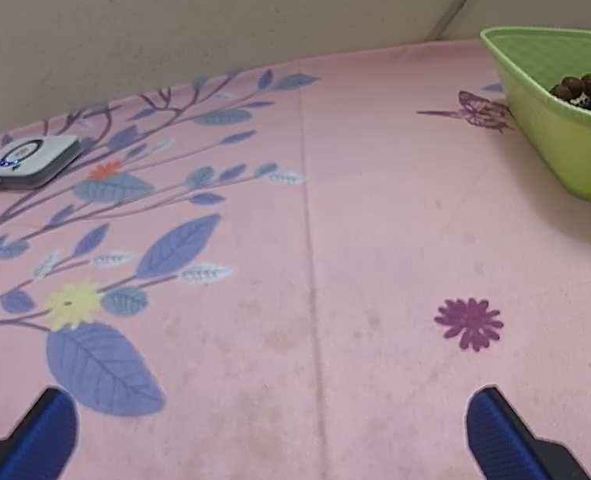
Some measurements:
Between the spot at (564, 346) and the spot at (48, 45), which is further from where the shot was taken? The spot at (48, 45)
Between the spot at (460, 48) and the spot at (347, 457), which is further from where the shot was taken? The spot at (460, 48)
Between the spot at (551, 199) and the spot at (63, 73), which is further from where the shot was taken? The spot at (63, 73)
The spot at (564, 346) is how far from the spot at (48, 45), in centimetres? 44.9 cm
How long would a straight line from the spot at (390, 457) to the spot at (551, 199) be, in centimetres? 16.2 cm
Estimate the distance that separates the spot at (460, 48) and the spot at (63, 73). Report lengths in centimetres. 37.1 cm
